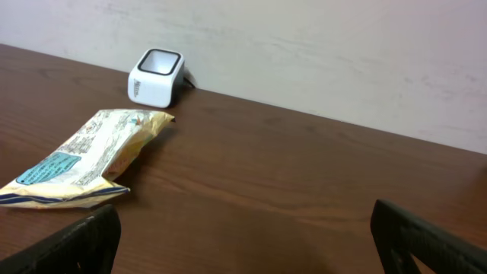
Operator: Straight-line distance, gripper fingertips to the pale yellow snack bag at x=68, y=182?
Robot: Measured from the fingertips, the pale yellow snack bag at x=68, y=182 is 23.2cm away.
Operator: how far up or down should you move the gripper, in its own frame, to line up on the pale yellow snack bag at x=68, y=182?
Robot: The up/down offset of the pale yellow snack bag at x=68, y=182 from the tool axis, in the gripper frame, is 7.4cm down.
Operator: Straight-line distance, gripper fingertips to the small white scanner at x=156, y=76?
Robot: Measured from the fingertips, the small white scanner at x=156, y=76 is 44.7cm away.
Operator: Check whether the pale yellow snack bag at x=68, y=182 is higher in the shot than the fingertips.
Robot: Yes.
